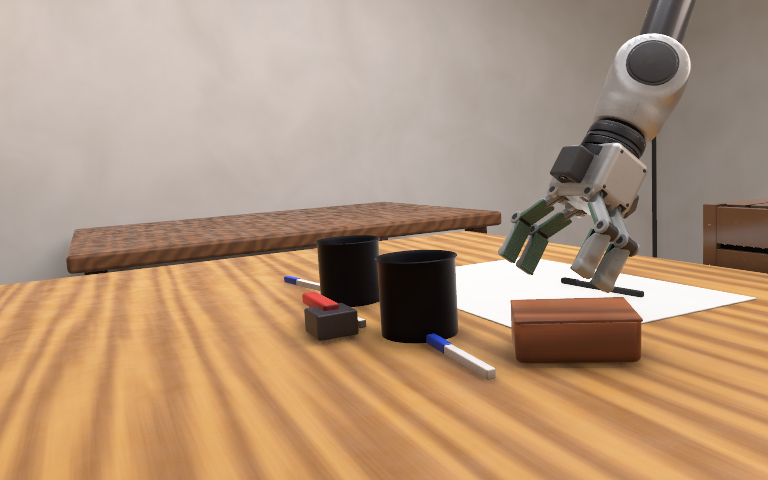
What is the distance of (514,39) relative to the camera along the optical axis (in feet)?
11.40

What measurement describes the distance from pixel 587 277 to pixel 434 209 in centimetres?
190.2

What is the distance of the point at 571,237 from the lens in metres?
3.76

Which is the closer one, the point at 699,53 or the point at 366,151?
the point at 366,151

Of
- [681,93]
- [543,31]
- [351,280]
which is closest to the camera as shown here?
[681,93]

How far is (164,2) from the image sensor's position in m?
2.73

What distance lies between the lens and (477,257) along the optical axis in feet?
4.64

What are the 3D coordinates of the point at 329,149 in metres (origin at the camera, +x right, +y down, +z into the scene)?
(-0.263, -0.436, 3.092)

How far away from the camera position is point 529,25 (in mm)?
3507

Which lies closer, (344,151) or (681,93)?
(681,93)

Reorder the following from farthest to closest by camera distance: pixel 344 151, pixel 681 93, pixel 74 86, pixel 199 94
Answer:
pixel 344 151, pixel 199 94, pixel 74 86, pixel 681 93

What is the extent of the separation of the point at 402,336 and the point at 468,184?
8.890ft

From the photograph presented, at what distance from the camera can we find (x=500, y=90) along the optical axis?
136.45 inches

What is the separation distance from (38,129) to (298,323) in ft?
7.08

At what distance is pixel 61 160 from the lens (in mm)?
2619

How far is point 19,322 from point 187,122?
6.260 feet

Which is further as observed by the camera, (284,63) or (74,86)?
(284,63)

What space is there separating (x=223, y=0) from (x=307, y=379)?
2.54 m

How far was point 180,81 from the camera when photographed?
9.129ft

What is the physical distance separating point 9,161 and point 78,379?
2.20 metres

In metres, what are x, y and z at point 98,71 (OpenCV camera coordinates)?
(-1.178, -0.695, 2.646)

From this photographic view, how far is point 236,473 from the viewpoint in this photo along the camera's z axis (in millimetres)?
479

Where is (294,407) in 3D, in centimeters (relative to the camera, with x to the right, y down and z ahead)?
(-8.4, 15.7, 60.3)
